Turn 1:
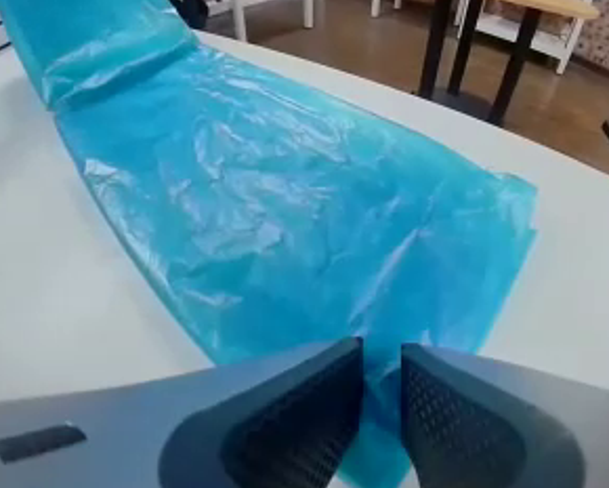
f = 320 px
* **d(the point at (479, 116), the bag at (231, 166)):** 174.5 cm.
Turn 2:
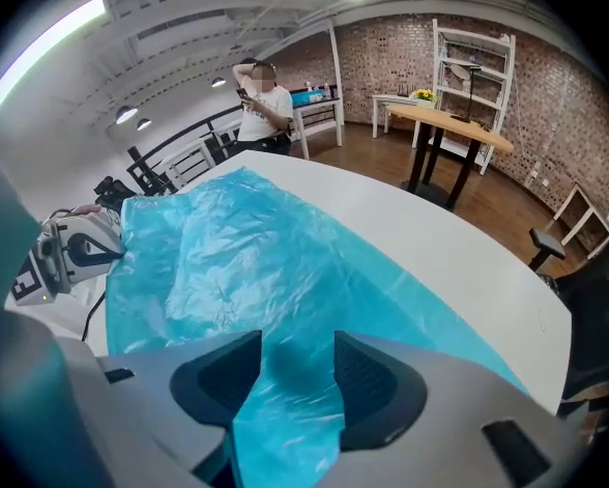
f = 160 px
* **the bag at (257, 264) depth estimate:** 16.1 cm.
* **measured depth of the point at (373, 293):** 12.1 cm.
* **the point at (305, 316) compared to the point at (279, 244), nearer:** The point at (305, 316).
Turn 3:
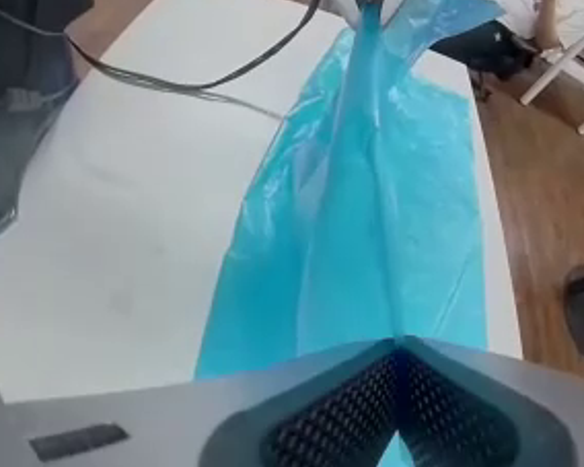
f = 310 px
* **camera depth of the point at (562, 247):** 130.4 cm.
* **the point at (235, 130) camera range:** 37.4 cm.
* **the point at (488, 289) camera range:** 33.5 cm.
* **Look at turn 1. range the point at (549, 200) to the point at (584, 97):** 264.5 cm.
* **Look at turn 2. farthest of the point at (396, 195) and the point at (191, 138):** The point at (191, 138).
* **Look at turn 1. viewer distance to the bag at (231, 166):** 16.2 cm.
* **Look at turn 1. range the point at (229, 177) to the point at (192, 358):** 8.5 cm.
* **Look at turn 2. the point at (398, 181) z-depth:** 152.4 cm.
